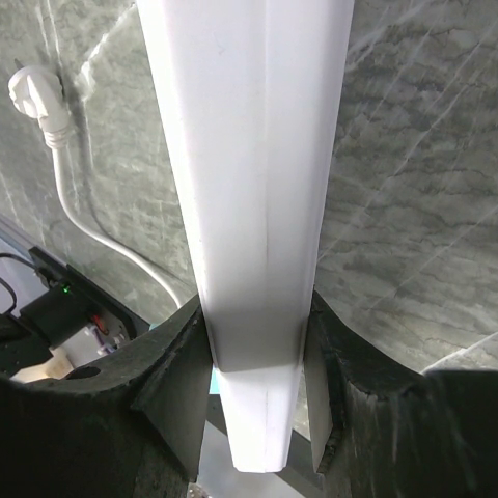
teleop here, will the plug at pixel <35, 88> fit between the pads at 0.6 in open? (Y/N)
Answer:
N.
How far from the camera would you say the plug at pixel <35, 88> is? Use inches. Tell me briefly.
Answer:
About 10.0 in from the camera.
